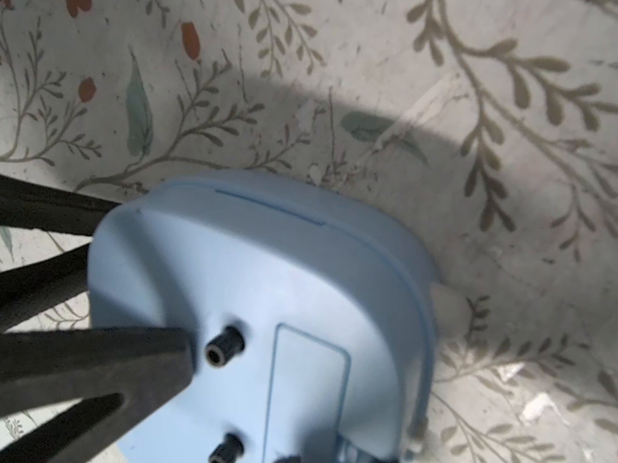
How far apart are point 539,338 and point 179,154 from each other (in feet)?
0.387

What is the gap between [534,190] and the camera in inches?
3.75

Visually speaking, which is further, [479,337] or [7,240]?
[7,240]

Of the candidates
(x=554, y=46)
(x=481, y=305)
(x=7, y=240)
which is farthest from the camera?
(x=7, y=240)

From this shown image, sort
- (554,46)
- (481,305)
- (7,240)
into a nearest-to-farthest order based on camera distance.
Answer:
(554,46), (481,305), (7,240)

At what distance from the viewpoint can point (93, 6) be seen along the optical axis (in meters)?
0.141

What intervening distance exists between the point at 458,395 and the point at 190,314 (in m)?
0.077

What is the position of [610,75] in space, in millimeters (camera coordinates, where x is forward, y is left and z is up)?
(83, -62, 30)

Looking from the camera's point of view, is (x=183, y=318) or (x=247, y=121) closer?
(x=183, y=318)

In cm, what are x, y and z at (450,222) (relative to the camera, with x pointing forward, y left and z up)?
(10.6, -3.7, 0.2)

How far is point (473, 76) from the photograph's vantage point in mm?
95

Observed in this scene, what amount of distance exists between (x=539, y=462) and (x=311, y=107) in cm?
11.1

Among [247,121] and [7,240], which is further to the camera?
[7,240]

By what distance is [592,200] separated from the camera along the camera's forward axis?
9.0cm

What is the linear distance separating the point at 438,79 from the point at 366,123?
0.067 feet

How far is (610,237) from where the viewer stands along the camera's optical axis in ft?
0.296

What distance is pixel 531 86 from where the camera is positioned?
90 mm

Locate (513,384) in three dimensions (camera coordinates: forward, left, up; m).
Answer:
(0.110, -0.055, -0.038)

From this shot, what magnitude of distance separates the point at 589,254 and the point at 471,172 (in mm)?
32

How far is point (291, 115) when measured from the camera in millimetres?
119

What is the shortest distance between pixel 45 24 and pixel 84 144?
3.8 centimetres

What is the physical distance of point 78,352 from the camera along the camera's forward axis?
9.0 centimetres

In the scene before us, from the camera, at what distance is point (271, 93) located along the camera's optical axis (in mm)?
120
